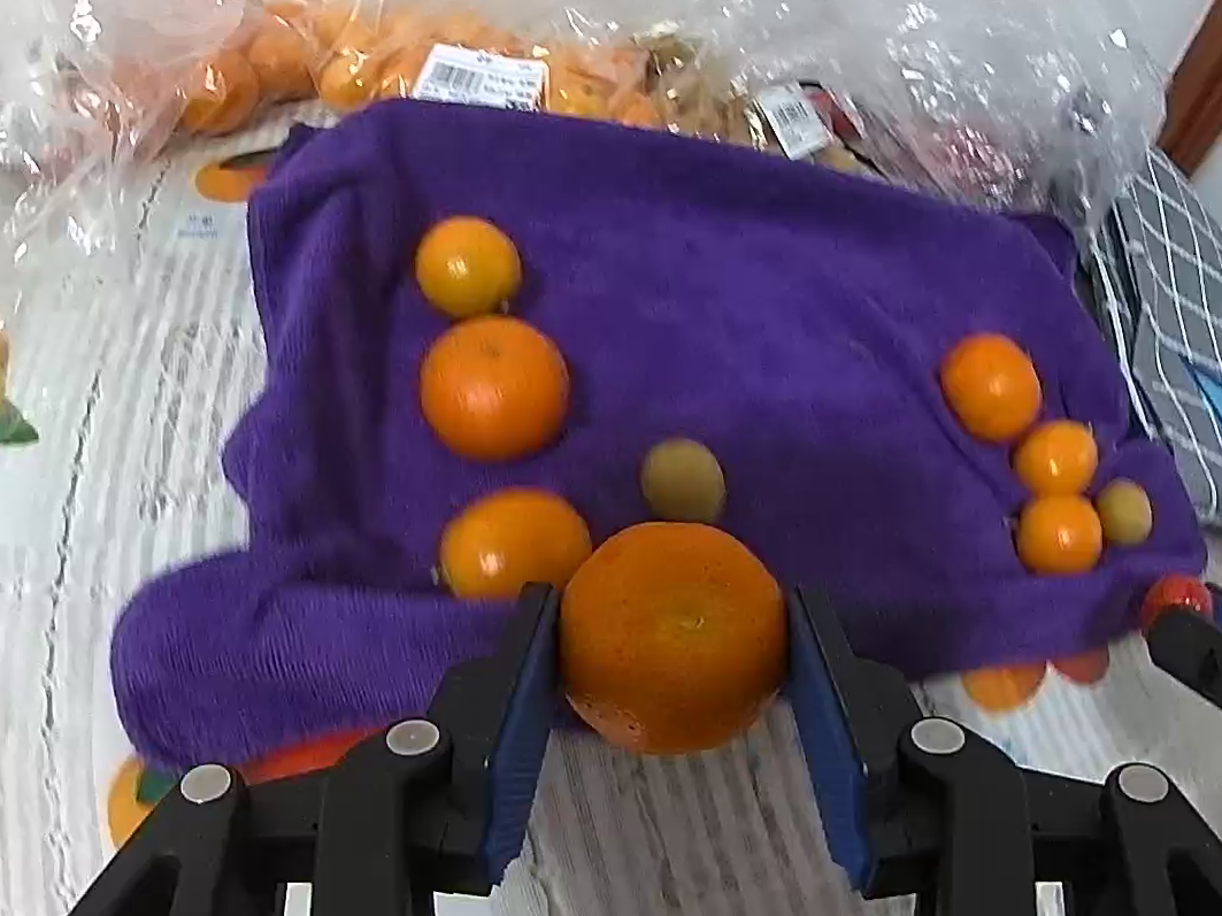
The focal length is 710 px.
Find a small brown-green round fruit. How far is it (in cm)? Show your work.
Location: (681, 478)
Opposite edges: (640, 481), (724, 481)
Size in pixels = 724 − 640 = 84 px
Actual size ≈ 2.3 cm
Depth = focal length × actual size ÷ size in pixels = 710 × 2.3 ÷ 84 = 19.4 cm
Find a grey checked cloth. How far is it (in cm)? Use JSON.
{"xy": [1178, 297], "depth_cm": 37.4}
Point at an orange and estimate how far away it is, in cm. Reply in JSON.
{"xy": [674, 618], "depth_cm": 10.5}
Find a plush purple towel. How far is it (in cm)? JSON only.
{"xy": [776, 313], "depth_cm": 27.8}
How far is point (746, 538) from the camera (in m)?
0.210
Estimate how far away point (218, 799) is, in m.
0.061
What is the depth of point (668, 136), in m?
0.278
